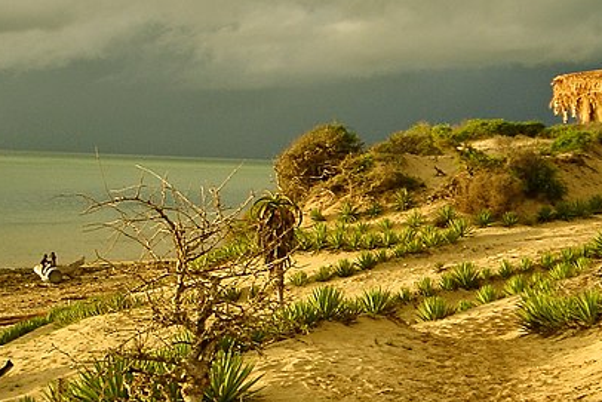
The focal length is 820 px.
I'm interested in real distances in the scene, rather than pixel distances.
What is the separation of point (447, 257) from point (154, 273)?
40.4 ft

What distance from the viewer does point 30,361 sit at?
13.3m

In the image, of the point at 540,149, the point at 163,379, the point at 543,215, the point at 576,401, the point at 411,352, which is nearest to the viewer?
the point at 163,379

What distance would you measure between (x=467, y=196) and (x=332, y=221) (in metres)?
4.10

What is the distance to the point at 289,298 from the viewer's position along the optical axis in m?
12.9

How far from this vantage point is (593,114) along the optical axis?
92.8 ft

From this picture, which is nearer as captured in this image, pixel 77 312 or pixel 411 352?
pixel 411 352

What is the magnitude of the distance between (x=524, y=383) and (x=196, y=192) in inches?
198

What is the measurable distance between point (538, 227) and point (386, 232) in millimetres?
3758

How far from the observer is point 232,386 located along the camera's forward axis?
24.5 ft

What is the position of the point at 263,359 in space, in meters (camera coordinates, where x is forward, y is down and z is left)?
(9.23, 1.78, 0.41)

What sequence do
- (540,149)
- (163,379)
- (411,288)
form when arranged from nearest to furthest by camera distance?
1. (163,379)
2. (411,288)
3. (540,149)

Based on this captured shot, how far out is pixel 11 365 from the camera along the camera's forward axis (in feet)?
41.2

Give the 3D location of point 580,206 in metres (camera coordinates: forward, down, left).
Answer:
(20.88, 0.15, -7.39)

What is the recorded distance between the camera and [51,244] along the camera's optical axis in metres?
40.6

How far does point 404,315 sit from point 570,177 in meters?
11.9

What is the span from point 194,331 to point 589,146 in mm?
22046

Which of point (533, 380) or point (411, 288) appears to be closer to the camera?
point (533, 380)

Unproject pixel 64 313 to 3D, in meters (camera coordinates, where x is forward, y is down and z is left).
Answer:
(17.58, 2.34, 4.82)

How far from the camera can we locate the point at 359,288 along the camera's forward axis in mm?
15845

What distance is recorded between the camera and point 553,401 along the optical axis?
8.05m

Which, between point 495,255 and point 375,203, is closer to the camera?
point 495,255

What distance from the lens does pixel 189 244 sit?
552 centimetres
